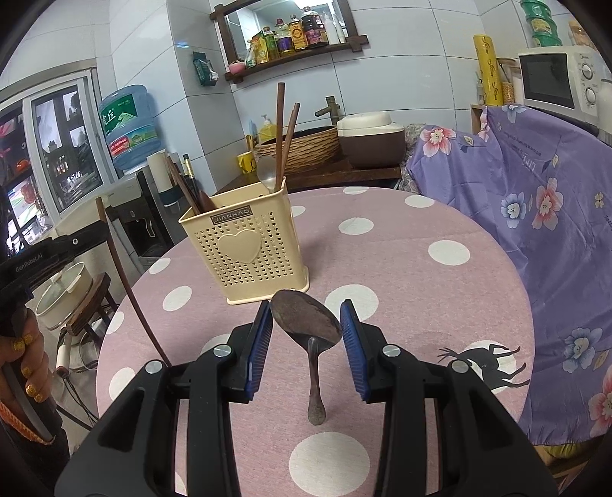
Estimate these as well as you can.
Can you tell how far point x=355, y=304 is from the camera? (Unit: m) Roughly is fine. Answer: About 0.29 m.
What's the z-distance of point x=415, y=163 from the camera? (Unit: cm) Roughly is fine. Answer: I'd say 69 cm.
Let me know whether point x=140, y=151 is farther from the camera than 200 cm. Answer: no
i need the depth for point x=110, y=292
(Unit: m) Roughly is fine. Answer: About 0.85 m from the camera.
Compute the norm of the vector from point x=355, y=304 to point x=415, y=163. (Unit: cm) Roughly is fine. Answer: Somewhere around 61 cm.
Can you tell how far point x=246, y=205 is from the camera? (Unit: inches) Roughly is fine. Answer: Close to 10 in.
